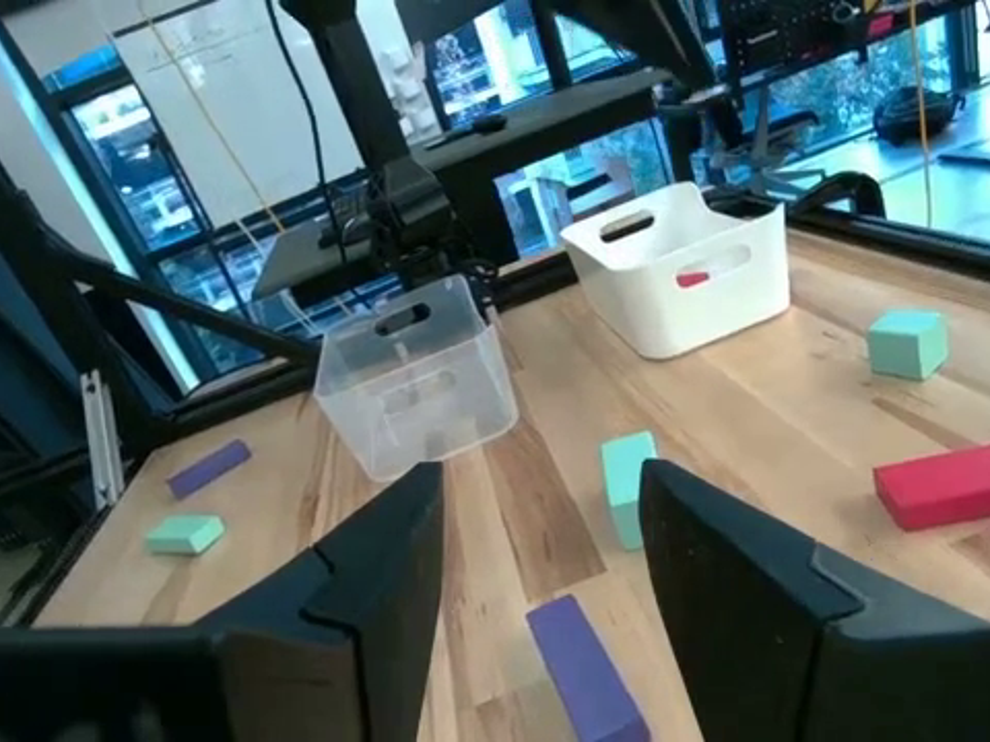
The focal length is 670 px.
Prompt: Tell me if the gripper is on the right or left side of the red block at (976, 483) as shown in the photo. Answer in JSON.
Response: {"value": "left"}

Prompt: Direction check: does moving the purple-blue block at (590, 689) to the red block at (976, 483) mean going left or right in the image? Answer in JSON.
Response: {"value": "right"}

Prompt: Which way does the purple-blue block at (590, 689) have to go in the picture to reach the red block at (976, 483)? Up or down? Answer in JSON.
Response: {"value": "up"}

